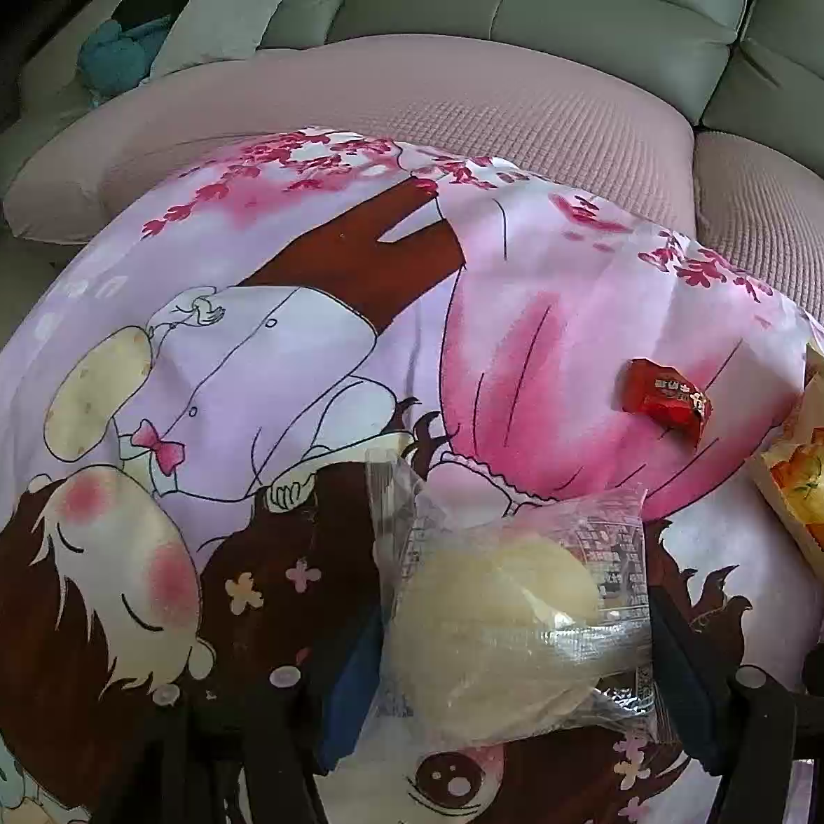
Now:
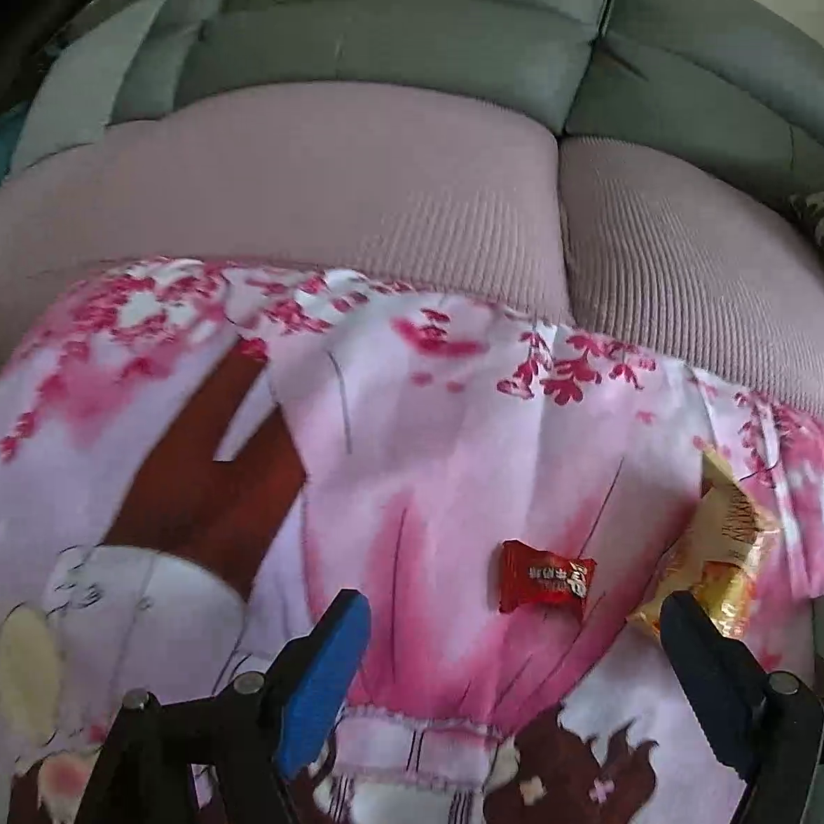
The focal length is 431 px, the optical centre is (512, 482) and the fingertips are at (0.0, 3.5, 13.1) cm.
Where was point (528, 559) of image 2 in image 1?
[654, 373]
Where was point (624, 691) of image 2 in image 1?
[727, 533]
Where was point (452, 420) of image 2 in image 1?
[598, 264]
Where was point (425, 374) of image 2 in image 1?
[576, 234]
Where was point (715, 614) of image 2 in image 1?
out of view
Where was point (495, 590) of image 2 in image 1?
[619, 395]
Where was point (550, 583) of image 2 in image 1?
[674, 393]
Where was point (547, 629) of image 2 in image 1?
[663, 446]
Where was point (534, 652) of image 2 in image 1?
[648, 462]
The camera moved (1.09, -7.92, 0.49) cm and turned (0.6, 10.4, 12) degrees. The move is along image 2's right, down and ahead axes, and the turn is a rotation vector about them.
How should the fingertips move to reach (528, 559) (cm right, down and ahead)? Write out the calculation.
Match in image 1: (654, 373)
Lens distortion: small
With the camera's turn undone = (654, 373) rotated by (-0.6, -10.4, -12) degrees = (548, 364)
Disparity in y = 364 - 559 = -195 px
Pixels from centre = 364 - 482 = -118 px
Depth = (focal length * move down - pixels from centre * move ahead) / disparity = (431 * (-7.92) - (-118) * 0.49) / (-195) = (-3413.52 - (-57.82)) / (-195) = -3355.7 / (-195) = 17.2 cm
Right of the camera = (x - centre x) * depth / focal length = (528 - 512) * 17.2 / 431 = 0.6 cm
Down from the camera = (y - centre y) * depth / focal length = (559 - 482) * 17.2 / 431 = 3.1 cm
Offset = (right, down, depth) - fingertips = (0.6, 3.1, 17.2) - (0.0, 3.5, 13.1) = (0.6, -0.4, 4.1) cm
Would the fingertips close on that exact spot? no
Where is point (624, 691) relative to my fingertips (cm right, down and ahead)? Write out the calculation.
Match in image 1: (727, 533)
Lens distortion: too large to triangulate
Depth by eye ≈ 15.9 cm
Right of the camera ≈ 4.6 cm
Down from the camera ≈ 8.7 cm
Offset = (right, down, depth) - fingertips = (4.6, 8.7, 15.9) - (0.0, 3.5, 13.1) = (4.6, 5.2, 2.8) cm
Would the fingertips close on that exact spot? no
